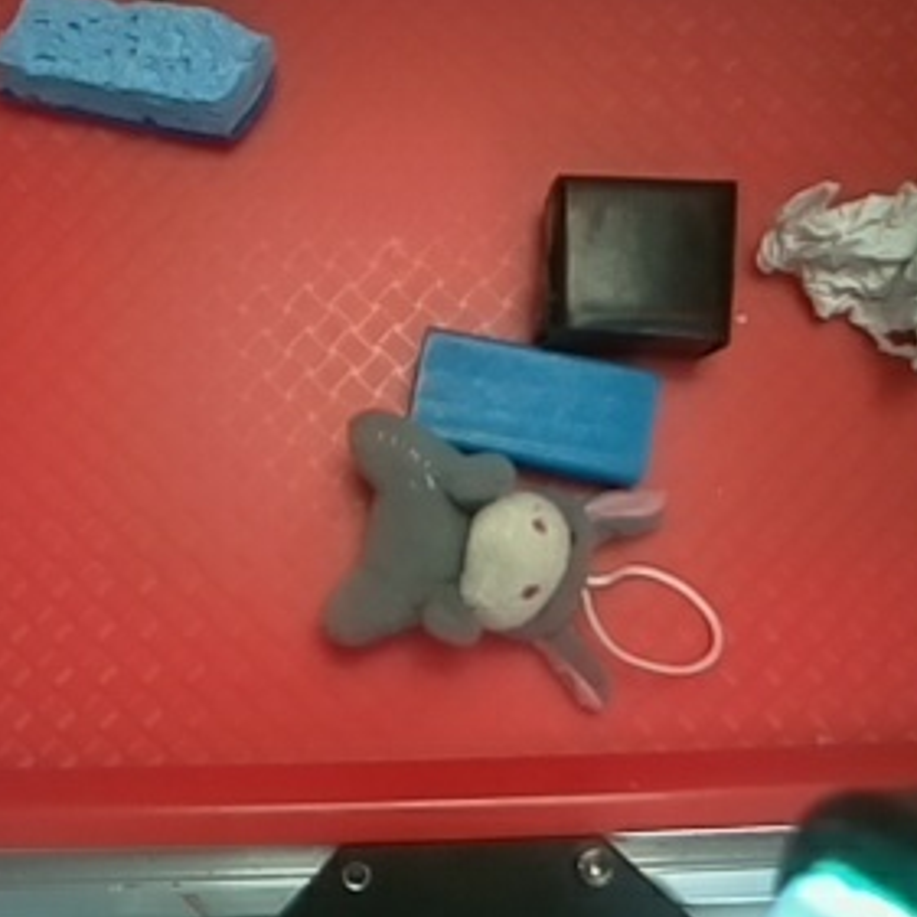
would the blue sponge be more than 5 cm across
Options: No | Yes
No
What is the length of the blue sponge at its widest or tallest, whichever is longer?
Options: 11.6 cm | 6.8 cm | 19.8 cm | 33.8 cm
6.8 cm
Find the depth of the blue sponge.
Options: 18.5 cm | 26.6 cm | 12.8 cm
26.6 cm
